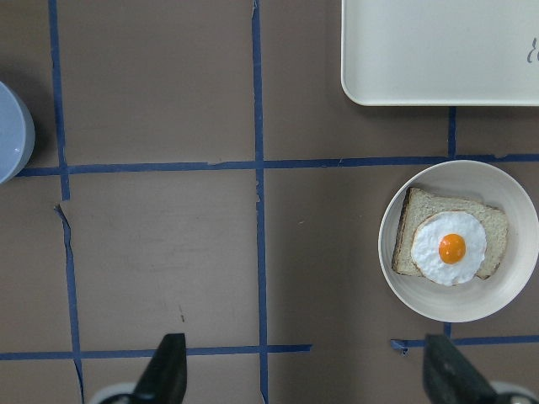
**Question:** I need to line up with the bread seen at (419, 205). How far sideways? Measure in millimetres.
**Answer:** right: 163

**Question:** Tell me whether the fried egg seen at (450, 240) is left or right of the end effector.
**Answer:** right

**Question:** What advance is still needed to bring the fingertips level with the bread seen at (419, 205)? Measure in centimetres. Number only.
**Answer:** 31.5

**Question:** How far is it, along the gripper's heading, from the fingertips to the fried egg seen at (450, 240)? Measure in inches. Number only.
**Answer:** 12.0

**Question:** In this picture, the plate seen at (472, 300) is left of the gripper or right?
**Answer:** right

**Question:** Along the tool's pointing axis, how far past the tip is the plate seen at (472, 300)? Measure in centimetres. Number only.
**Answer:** 32.4

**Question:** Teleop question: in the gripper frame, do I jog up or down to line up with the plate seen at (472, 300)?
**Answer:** down

